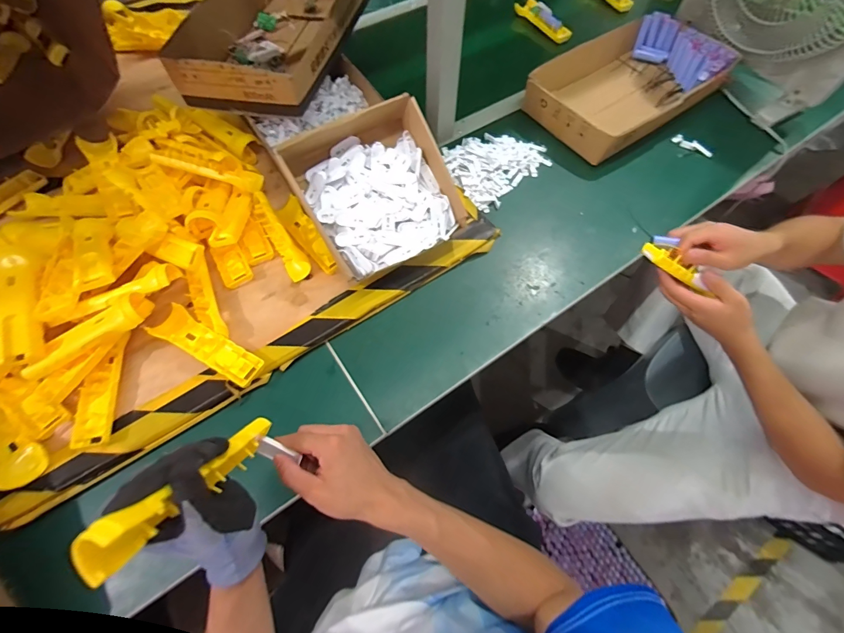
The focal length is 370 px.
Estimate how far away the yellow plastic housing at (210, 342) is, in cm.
52.2
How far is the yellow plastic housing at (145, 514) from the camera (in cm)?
32.1
